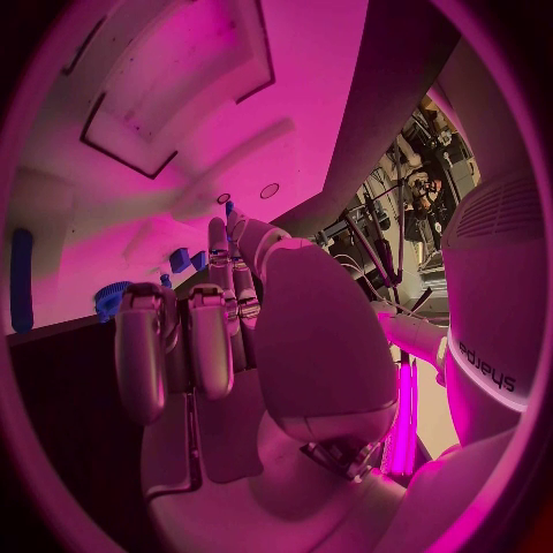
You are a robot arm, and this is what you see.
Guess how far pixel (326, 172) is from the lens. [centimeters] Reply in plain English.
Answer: In camera coordinates, pixel (326, 172) has a depth of 19 centimeters.
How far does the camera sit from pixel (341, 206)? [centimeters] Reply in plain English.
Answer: The estimated depth of pixel (341, 206) from the camera is 41 centimeters.
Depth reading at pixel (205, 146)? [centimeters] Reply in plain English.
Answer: The camera is separated from pixel (205, 146) by 8 centimeters.
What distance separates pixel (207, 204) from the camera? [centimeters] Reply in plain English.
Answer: From the lens, pixel (207, 204) is about 12 centimeters away.
